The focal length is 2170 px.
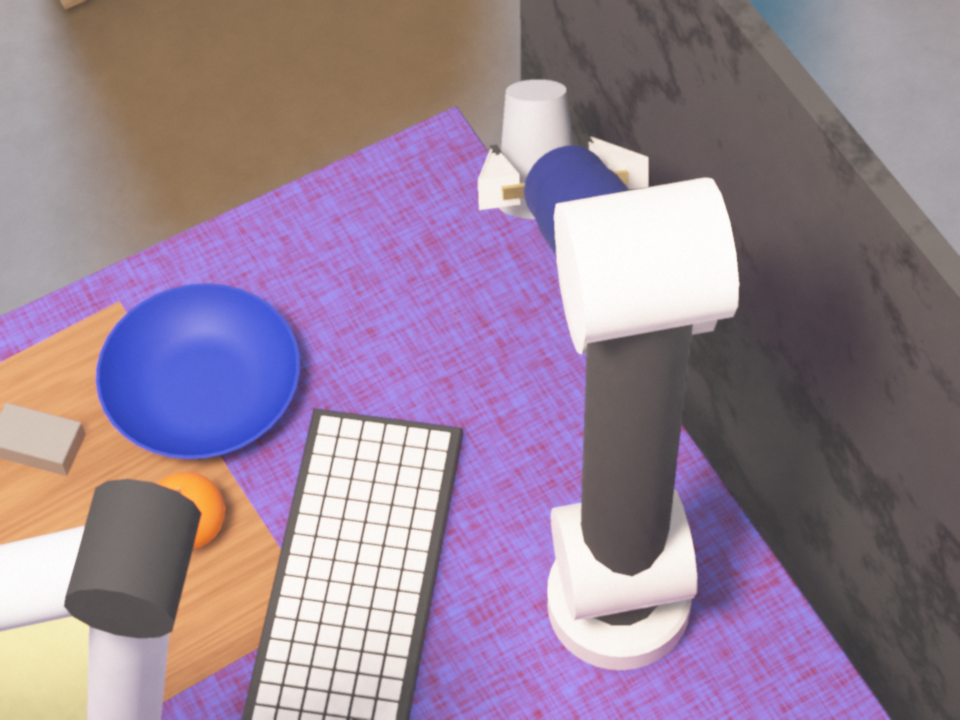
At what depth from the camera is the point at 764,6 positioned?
3172 millimetres

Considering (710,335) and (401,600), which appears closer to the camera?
(401,600)

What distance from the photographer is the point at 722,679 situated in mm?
1738

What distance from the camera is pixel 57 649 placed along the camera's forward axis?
1757mm

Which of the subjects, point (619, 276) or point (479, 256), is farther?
point (479, 256)

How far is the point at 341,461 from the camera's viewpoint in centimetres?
182.8

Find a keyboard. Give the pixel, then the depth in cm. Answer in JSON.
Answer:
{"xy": [355, 570], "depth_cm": 177.9}

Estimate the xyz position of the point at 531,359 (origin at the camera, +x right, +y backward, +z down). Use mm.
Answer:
(45, -1896, 0)

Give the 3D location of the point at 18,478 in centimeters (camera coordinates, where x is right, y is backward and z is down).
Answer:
(-39.2, -184.4, 10.1)

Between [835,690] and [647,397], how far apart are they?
427 mm

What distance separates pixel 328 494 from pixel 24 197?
1.354 metres

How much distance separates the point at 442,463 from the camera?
1825 mm

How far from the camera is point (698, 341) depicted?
1.961m

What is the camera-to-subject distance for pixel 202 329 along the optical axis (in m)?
1.907

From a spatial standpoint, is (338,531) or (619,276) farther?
(338,531)

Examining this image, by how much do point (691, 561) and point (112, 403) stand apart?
0.527m

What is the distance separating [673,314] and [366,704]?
53.5 cm

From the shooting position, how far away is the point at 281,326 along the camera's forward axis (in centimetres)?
188.0

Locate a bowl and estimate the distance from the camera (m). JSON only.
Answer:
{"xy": [197, 371], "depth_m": 1.890}
